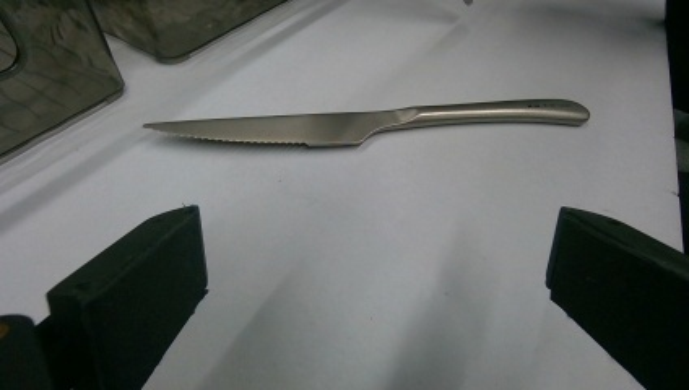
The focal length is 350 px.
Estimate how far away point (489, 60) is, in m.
0.24
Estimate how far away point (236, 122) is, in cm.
16.8
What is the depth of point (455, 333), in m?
0.12
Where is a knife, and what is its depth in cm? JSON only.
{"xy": [340, 129], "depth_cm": 17.4}
